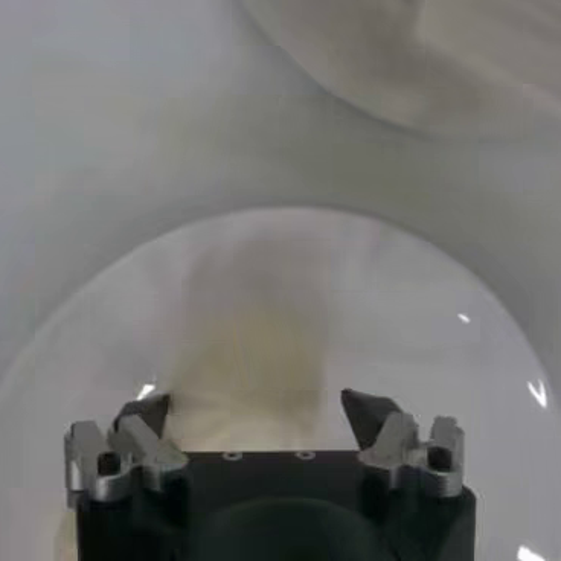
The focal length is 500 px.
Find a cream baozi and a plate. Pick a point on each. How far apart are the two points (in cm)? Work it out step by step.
Cream baozi: at (253, 343), depth ≈ 25.3 cm
Plate: at (490, 366), depth ≈ 26.8 cm
Gap across the image ≈ 12.8 cm
Depth gap = 26.8 - 25.3 = 1.5 cm
Straight-line distance = sqrt(gap across the image^2 + depth gap^2) = sqrt(12.8^2 + 1.5^2) = 12.9 cm
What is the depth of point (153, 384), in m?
0.243
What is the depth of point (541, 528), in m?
0.277
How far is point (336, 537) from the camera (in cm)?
12.7
